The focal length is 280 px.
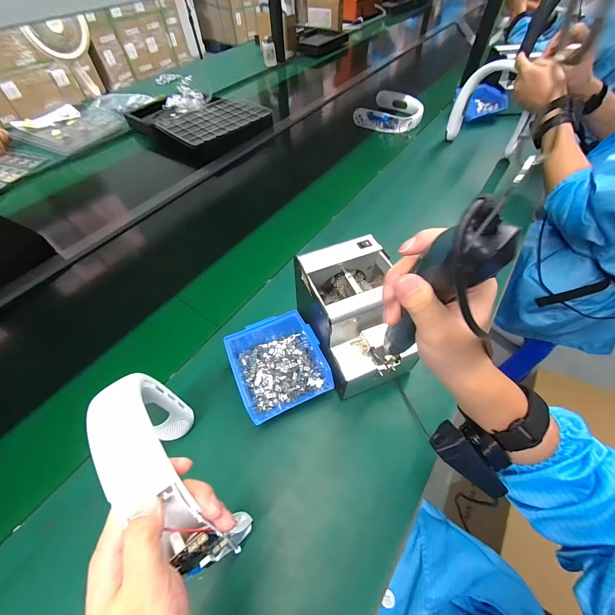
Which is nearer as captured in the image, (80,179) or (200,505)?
(200,505)

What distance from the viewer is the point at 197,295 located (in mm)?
590

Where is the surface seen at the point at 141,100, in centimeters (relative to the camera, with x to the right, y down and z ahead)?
(-62.6, -78.3, 107.7)

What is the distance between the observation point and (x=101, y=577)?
0.566 feet

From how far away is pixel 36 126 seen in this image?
975 millimetres

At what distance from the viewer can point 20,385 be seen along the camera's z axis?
130.4 cm

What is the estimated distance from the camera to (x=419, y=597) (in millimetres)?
378

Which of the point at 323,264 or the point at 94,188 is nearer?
the point at 323,264

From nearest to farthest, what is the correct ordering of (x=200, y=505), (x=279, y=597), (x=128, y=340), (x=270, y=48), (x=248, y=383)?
(x=200, y=505) → (x=279, y=597) → (x=248, y=383) → (x=128, y=340) → (x=270, y=48)

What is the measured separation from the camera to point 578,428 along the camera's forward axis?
0.250 meters

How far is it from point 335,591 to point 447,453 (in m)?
0.205

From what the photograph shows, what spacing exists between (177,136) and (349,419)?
93.9cm

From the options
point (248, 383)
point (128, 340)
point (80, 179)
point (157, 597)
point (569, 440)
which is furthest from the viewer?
point (80, 179)

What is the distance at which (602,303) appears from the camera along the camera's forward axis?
27.95 inches

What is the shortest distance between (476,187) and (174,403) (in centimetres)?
88.1

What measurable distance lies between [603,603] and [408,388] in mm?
245

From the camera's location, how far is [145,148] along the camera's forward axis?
1120 millimetres

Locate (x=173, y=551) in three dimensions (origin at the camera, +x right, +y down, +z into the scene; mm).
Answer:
(-100, 182, 212)

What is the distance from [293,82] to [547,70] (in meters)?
1.365

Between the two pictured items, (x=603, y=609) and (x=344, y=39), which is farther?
(x=344, y=39)

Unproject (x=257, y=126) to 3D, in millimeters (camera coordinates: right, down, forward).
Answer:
(-171, -626, 982)

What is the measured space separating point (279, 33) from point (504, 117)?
113.7 cm

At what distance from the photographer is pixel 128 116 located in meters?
0.975
